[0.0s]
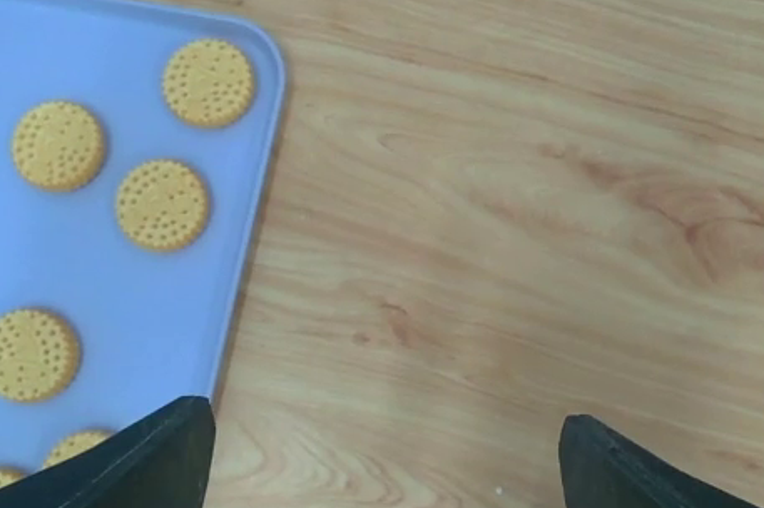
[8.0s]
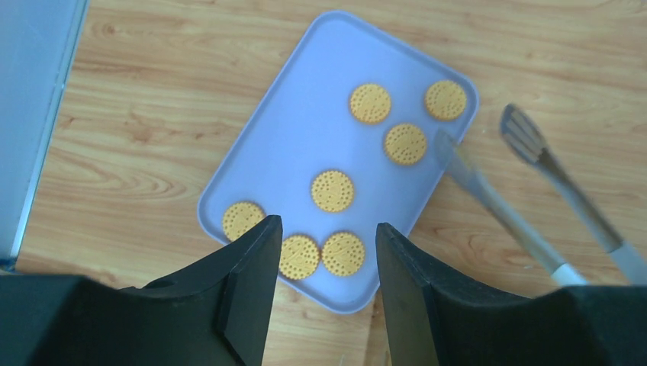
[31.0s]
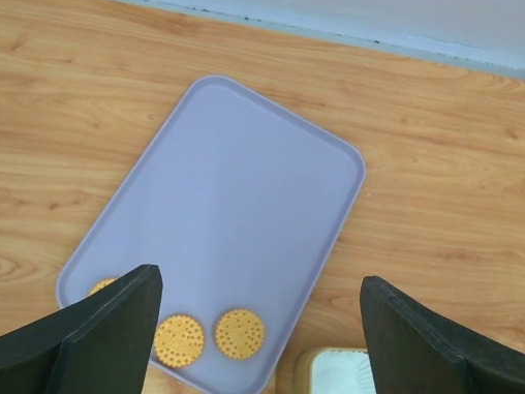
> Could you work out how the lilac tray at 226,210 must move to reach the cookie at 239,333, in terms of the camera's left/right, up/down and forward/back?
right 15 mm, down 119 mm, back 42 mm
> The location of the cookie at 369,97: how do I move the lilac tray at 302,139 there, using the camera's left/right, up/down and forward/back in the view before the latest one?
right 79 mm, up 49 mm, forward 0 mm
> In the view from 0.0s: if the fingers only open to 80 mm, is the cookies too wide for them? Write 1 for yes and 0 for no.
0
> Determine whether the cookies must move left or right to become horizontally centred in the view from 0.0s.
right
